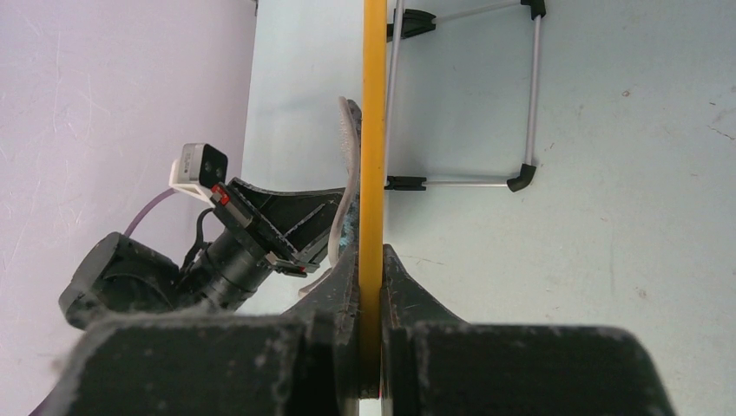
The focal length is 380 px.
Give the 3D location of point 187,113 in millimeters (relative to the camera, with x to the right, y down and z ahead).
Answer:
(-305, -157, 614)

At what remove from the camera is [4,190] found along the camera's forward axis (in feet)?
1.533

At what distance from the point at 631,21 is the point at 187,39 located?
60.9 cm

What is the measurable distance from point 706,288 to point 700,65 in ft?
0.445

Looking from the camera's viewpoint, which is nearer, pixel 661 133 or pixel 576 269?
pixel 661 133

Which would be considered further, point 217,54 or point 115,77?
point 217,54

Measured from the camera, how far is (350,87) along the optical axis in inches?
17.34

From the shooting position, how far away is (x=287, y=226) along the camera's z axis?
0.323m

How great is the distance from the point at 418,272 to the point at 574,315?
13.8cm

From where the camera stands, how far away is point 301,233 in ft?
1.051

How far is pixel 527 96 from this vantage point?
29.7 centimetres

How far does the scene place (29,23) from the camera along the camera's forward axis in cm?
46.8

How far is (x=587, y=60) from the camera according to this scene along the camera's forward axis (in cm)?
26.9

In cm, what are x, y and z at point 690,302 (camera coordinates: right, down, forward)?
(19.4, 5.7, 22.5)

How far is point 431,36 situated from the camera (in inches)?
14.19

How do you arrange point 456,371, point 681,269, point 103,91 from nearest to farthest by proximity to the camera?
point 456,371 → point 681,269 → point 103,91

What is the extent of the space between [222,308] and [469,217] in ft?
0.751

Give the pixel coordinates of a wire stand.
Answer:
[477,184]
